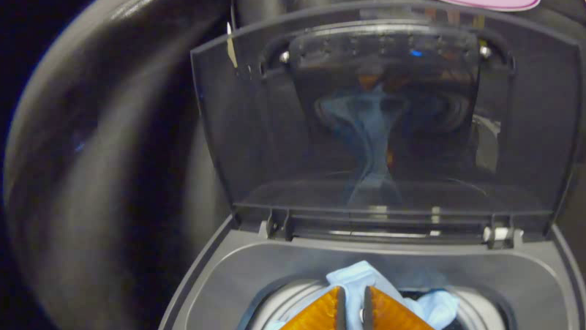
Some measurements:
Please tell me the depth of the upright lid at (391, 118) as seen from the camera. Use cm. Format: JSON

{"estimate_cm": 16.4}

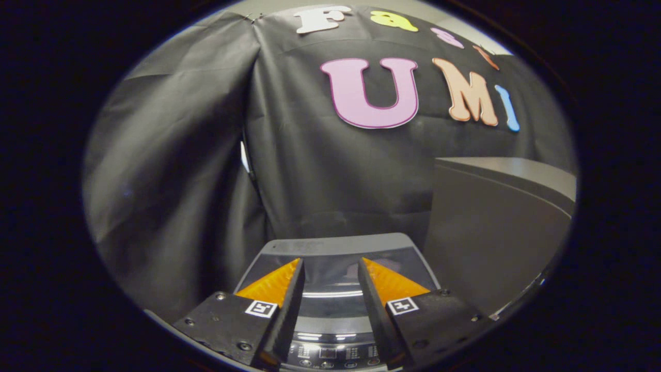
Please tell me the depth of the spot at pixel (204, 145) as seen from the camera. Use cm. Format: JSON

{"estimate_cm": 29.3}

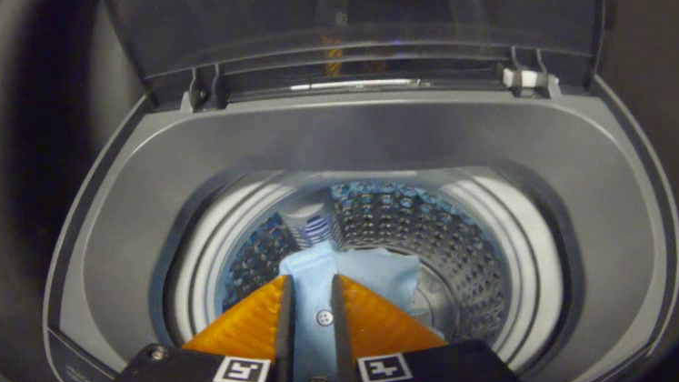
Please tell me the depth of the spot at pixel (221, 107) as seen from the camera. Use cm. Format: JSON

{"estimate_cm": 19.0}

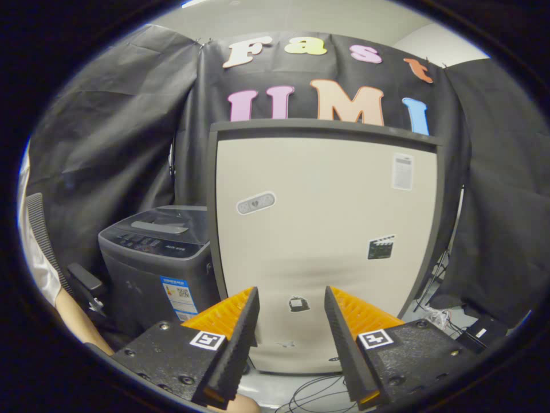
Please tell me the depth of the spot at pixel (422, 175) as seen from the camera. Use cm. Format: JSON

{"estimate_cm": 19.7}

